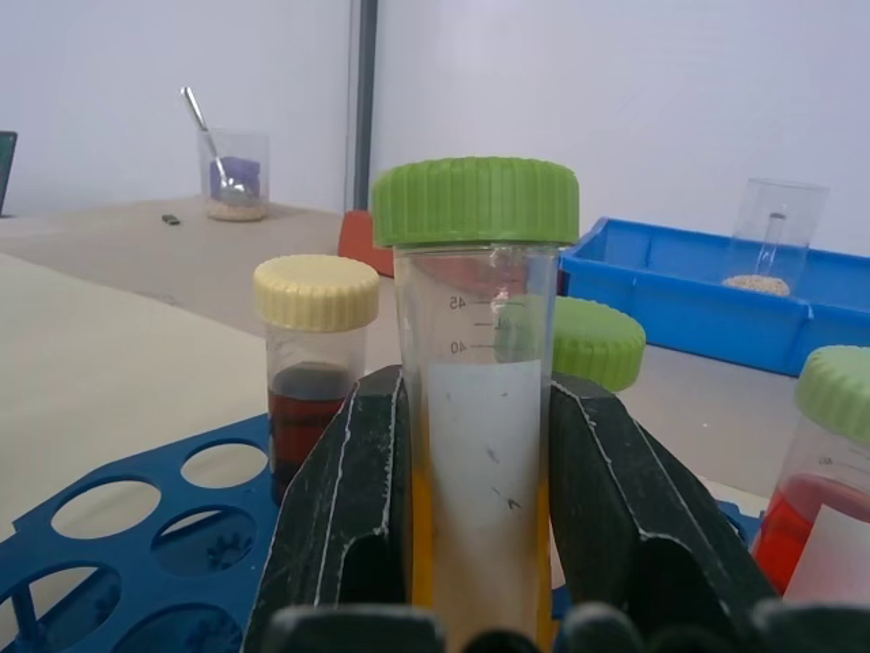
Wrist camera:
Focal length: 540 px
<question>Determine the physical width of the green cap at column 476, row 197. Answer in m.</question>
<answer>My estimate is 0.011 m.</answer>
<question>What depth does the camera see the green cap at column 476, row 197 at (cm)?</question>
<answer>Its depth is about 7.3 cm.</answer>
